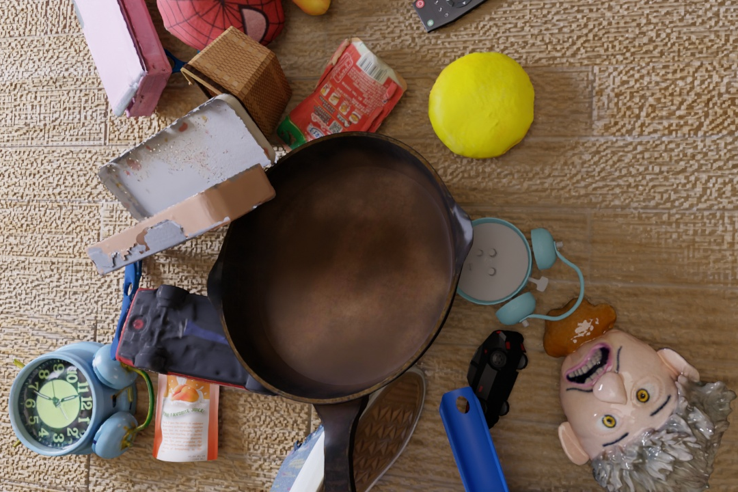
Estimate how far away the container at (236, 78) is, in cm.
57.8
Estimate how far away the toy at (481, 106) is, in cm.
55.0
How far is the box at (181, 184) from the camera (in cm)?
56.0
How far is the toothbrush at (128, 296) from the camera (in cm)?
63.6
